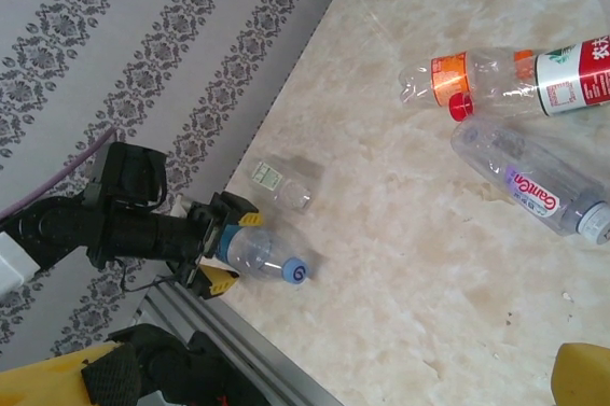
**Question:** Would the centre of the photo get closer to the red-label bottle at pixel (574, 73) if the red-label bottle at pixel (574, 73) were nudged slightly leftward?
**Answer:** Yes

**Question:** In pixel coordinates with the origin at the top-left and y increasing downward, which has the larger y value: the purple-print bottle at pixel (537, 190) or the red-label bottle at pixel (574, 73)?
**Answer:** The purple-print bottle

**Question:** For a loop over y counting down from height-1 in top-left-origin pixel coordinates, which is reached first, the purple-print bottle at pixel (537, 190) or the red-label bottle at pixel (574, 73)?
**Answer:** The purple-print bottle

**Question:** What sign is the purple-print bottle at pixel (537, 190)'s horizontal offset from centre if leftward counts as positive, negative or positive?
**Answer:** Negative

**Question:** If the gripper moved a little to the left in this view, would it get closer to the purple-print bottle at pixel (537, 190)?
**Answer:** No

